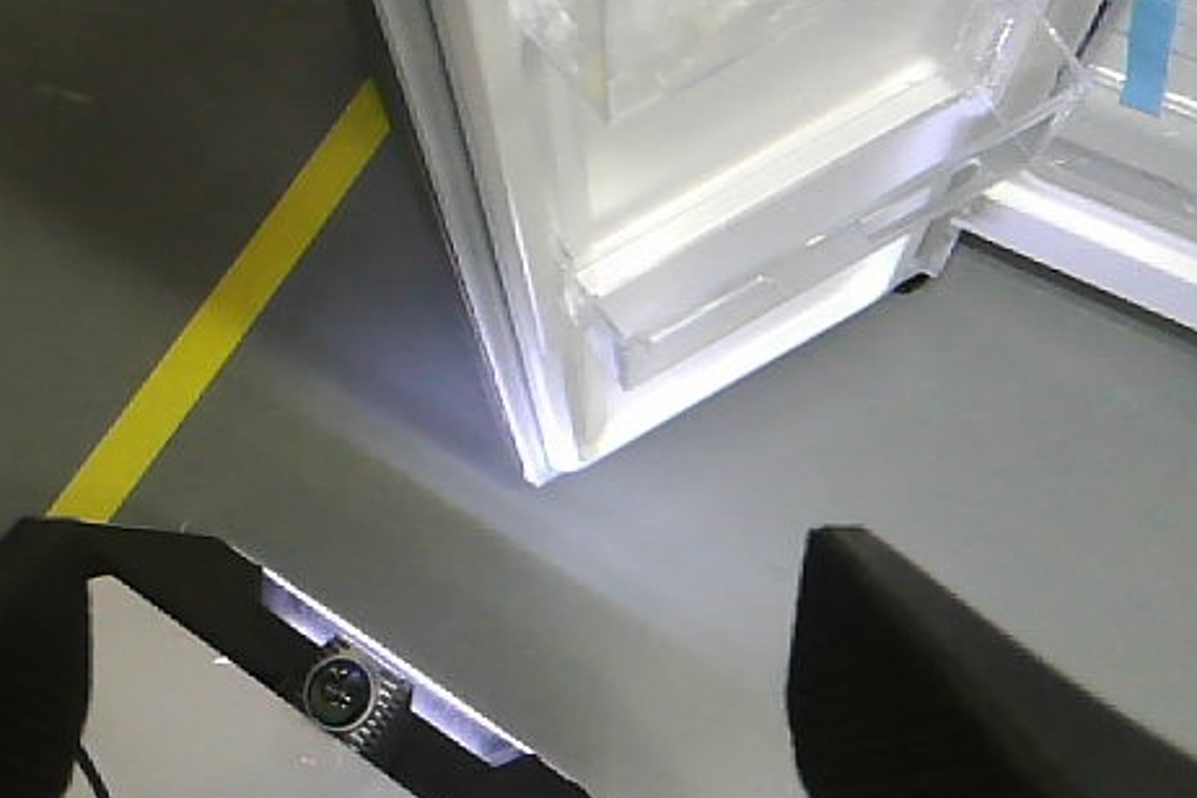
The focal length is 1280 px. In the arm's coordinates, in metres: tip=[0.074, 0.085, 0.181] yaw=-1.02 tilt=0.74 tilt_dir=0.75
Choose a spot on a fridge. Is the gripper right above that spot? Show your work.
Fridge: at (750, 11)
Spot straight below the gripper: (638, 756)
Error right in the image ≈ 0.059 m
Error up in the image ≈ 0.243 m
Image right, in the arm's axes = (cos(yaw), sin(yaw)) = (cos(-1.02), sin(-1.02)) = (0.523, -0.852)
Image up, in the arm's axes = (-sin(yaw), cos(yaw)) = (0.852, 0.523)
Move = error right * image right + error up * image up = 0.059 * (0.523, -0.852) + 0.243 * (0.852, 0.523) = (0.238, 0.077) m
New position = tip + move = (0.074, 0.085) + (0.238, 0.077) = (0.312, 0.162) m
Length of the move = sqrt(0.238^2 + 0.077^2) = 0.250 m
Lined up (within 0.02 m)? 0.250 >= 0.02, so no
